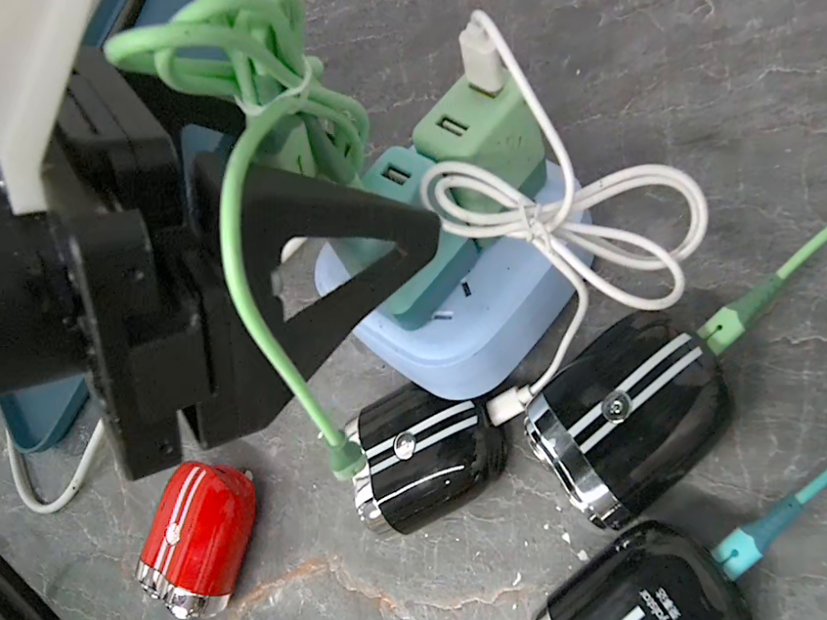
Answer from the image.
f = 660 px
Which way should I push the blue power strip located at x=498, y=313 to get it farther from the red shaver located at x=198, y=533: left or right, from the camera's view?
right
Sweeping across the image from its right edge, which of the black shaver located at x=629, y=415 or the red shaver located at x=198, y=533 would the gripper draw level with first?
the black shaver
To slide the black shaver located at x=629, y=415 toward the blue power strip, which way do I push it, left or right, from the camera's view?
left
